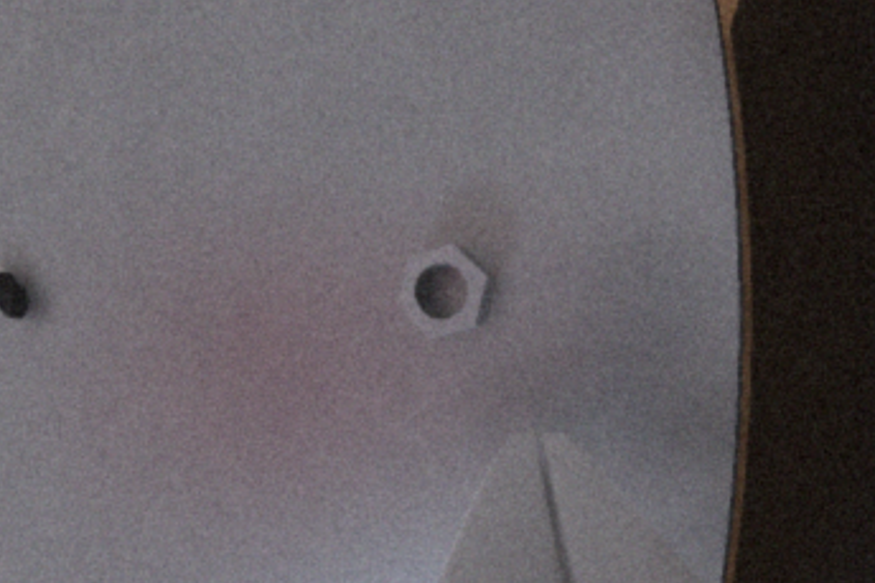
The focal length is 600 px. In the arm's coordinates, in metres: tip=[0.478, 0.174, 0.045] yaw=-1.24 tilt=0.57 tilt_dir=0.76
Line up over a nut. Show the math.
Nut: pixel (420, 291)
Going straight down, the gripper lands at: (574, 396)
Offset right in the image ≈ -0.047 m
Offset up in the image ≈ 0.032 m
Image right, in the arm's axes = (cos(yaw), sin(yaw)) = (cos(-1.24), sin(-1.24)) = (0.325, -0.946)
Image up, in the arm's axes = (-sin(yaw), cos(yaw)) = (0.946, 0.325)
Move = offset right × image right + offset up × image up = -0.047 × (0.325, -0.946) + 0.032 × (0.946, 0.325) = (0.015, 0.055) m
New position = tip + move = (0.478, 0.174) + (0.015, 0.055) = (0.493, 0.229) m
Distance to move = √(0.015² + 0.055²) = 0.057 m
Lined up before the move (within 0.02 m)? 0.057 ≥ 0.02, so no
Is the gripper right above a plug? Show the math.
Plug: pixel (6, 291)
Going straight down, the gripper lands at: (574, 396)
Offset right in the image ≈ -0.276 m
Offset up in the image ≈ 0.028 m
Image right, in the arm's axes = (cos(yaw), sin(yaw)) = (cos(-1.24), sin(-1.24)) = (0.325, -0.946)
Image up, in the arm's axes = (-sin(yaw), cos(yaw)) = (0.946, 0.325)
Move = offset right × image right + offset up × image up = -0.276 × (0.325, -0.946) + 0.028 × (0.946, 0.325) = (-0.063, 0.270) m
New position = tip + move = (0.478, 0.174) + (-0.063, 0.270) = (0.415, 0.444) m
Distance to move = √((-0.063)² + 0.270²) = 0.277 m
Lined up (within 0.02 m)? 0.277 ≥ 0.02, so no
